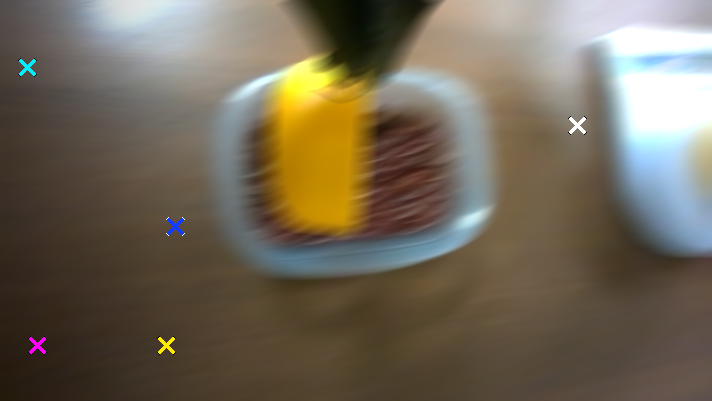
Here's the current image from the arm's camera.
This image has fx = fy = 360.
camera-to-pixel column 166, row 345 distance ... 0.247 metres
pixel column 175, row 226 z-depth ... 0.253 metres
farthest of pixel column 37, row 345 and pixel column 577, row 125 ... pixel column 577, row 125
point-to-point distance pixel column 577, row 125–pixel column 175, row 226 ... 0.364 metres
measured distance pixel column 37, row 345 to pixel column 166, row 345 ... 0.075 metres
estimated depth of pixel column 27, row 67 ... 0.237 metres
